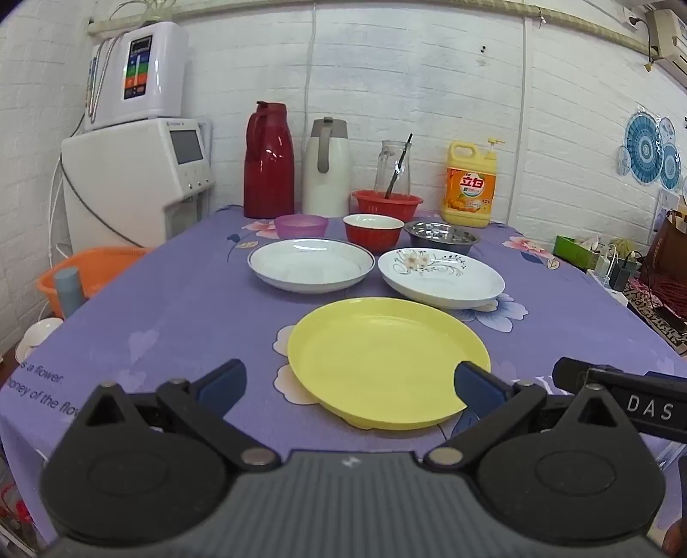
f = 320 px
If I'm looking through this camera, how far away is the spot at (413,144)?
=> Around 86.7 cm
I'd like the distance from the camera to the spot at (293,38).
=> Around 71.9 cm
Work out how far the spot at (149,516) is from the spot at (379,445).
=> Around 19.0 cm
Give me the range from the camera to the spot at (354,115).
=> Around 83.1 cm
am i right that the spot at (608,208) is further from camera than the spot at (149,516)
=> Yes
